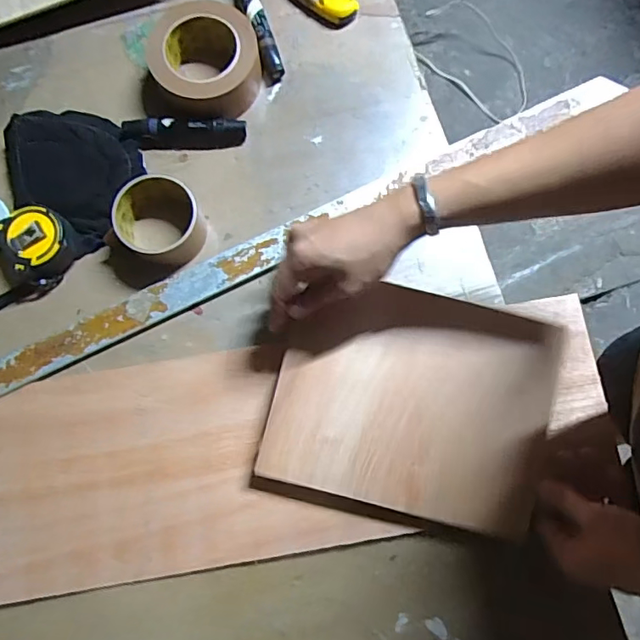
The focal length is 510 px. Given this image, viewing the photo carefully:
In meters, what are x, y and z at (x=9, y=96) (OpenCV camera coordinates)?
(-0.352, -0.254, 0.576)

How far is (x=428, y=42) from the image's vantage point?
1441mm

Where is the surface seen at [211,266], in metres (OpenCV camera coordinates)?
(-0.113, -0.056, 0.530)

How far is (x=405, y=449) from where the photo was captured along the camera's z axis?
46.5 centimetres

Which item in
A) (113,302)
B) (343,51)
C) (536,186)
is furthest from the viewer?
(343,51)

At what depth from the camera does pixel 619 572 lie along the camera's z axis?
0.39 metres

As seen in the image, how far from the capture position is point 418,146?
557mm

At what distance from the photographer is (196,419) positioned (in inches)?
19.81

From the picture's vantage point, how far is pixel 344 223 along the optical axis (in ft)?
1.33

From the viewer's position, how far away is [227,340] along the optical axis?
524 mm

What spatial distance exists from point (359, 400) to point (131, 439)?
0.23 m

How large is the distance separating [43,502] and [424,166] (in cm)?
51.3

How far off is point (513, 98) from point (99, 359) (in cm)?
136.1

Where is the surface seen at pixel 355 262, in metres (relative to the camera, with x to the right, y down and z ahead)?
(0.027, -0.045, 0.395)

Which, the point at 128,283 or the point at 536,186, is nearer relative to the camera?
the point at 536,186

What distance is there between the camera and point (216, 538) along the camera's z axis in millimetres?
481

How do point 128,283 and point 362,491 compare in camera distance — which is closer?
point 362,491

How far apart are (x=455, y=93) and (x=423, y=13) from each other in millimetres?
269

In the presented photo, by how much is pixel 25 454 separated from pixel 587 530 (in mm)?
511

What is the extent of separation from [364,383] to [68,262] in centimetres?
32.6

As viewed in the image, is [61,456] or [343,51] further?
[343,51]

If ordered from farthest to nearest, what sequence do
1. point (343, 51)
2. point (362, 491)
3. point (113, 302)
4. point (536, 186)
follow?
point (343, 51), point (113, 302), point (362, 491), point (536, 186)

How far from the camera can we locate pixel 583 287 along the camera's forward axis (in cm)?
131.4
